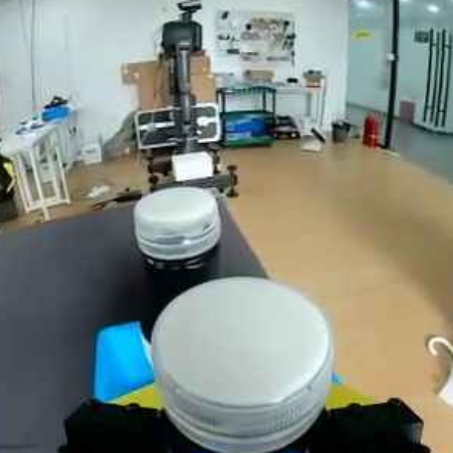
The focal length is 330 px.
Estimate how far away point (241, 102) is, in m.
3.865
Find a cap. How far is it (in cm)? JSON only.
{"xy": [175, 221], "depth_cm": 13.6}
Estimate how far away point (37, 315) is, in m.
0.353
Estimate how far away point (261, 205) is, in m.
2.438
